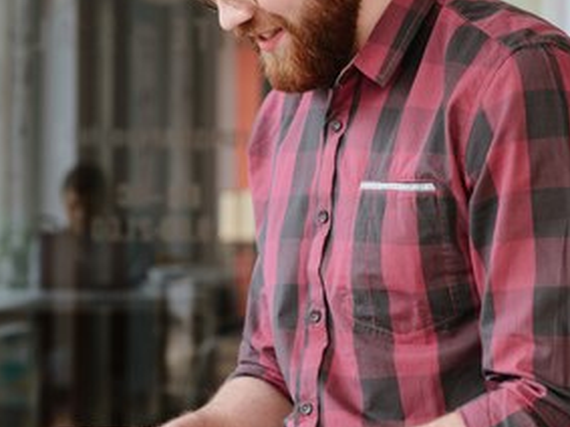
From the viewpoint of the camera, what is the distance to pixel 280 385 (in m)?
1.57

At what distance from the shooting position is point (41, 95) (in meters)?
3.12

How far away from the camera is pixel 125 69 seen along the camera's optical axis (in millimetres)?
3097

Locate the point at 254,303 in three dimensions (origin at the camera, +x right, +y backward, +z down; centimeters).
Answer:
(-4, -161, 11)

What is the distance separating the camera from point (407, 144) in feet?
4.32

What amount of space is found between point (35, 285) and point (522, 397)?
2194 mm

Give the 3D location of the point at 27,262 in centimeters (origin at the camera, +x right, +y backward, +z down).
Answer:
(-61, -315, 12)

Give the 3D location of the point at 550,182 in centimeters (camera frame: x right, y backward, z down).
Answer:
(23, -115, -3)

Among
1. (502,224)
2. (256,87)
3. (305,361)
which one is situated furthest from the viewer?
(256,87)

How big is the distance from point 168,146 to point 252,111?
0.22 meters

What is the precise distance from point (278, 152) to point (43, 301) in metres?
1.73

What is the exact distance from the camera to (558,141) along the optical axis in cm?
116

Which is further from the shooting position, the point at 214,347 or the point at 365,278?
the point at 214,347

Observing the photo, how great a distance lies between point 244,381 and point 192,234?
158 cm

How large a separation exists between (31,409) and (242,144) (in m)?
0.82

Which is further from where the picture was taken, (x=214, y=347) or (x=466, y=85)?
(x=214, y=347)

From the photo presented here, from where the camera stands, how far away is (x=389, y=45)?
4.50 ft

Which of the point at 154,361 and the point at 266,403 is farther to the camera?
the point at 154,361

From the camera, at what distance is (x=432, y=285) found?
4.17ft

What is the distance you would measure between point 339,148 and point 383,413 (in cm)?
29

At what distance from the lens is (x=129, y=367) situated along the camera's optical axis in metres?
3.15

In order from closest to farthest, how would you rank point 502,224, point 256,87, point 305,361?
1. point 502,224
2. point 305,361
3. point 256,87

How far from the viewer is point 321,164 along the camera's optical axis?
1.43m
